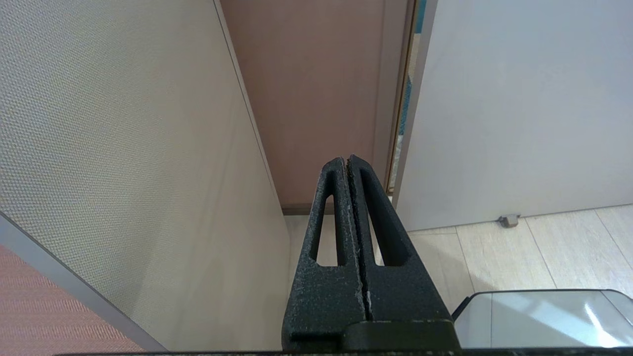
true distance the spot at pixel (133, 244) to the spot at pixel (485, 333) (inches): 20.8
distant one of the spot at pixel (512, 288), the spot at pixel (485, 333): spot at pixel (512, 288)
the spot at pixel (133, 244) observed depth (inches): 9.0
the spot at pixel (482, 189) depth (inches): 29.7
sensor-to-spot at pixel (551, 17) distance (inches): 17.6
the spot at pixel (366, 123) or the spot at pixel (201, 171) farther away: spot at pixel (366, 123)
the spot at pixel (551, 17) / the spot at pixel (512, 288) distance (inches): 23.5
